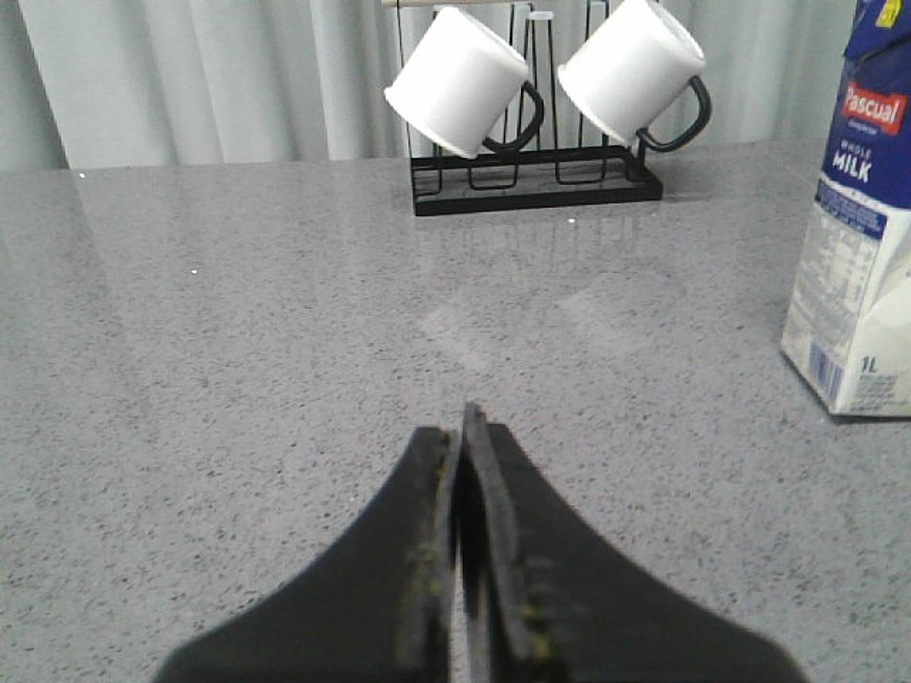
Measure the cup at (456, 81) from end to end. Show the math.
Real span ≈ 12.6 cm
Edges: (413, 51), (534, 135)
Span in the image = √((534 - 413)² + (135 - 51)²) = 147 px
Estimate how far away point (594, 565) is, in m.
0.074
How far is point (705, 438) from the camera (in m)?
0.351
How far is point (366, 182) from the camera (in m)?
0.720
